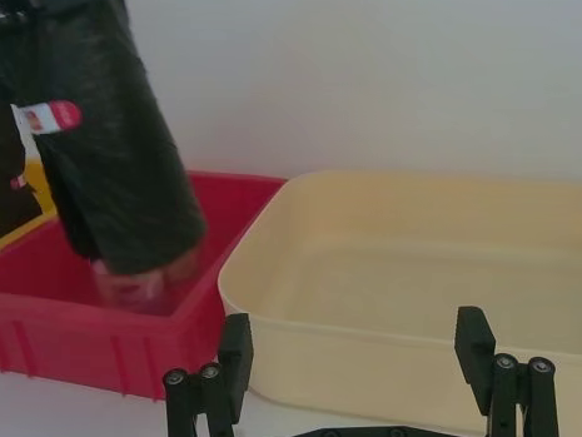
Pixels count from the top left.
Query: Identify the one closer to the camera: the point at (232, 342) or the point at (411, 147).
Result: the point at (232, 342)
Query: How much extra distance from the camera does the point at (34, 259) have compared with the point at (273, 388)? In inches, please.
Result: roughly 3.8 inches
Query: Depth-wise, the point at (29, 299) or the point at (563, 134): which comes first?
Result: the point at (29, 299)
